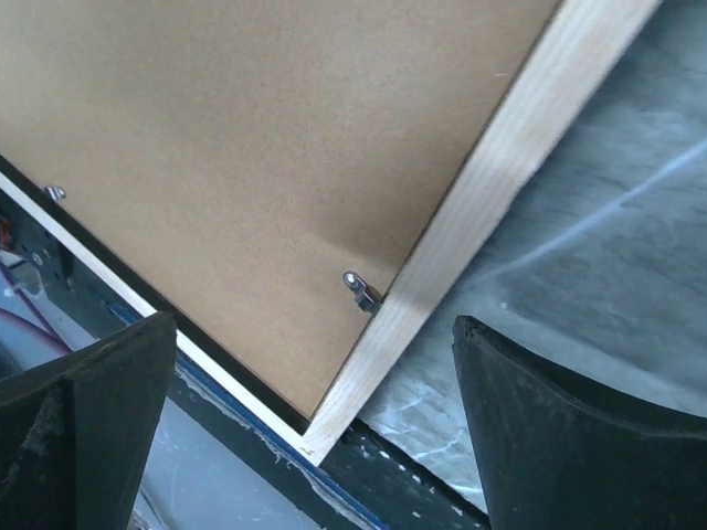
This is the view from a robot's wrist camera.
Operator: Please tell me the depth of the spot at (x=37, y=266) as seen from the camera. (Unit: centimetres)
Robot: 36.4 centimeters
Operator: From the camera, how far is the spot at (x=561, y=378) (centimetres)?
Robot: 9.4 centimeters
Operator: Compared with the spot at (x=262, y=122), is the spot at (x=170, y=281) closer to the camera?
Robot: no
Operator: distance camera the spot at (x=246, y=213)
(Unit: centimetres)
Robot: 19.8 centimeters
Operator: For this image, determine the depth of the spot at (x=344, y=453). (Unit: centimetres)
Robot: 26.0 centimeters
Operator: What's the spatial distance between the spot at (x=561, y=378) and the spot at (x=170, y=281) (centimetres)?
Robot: 21.9 centimeters
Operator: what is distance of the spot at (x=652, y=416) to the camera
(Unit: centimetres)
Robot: 7.3 centimeters
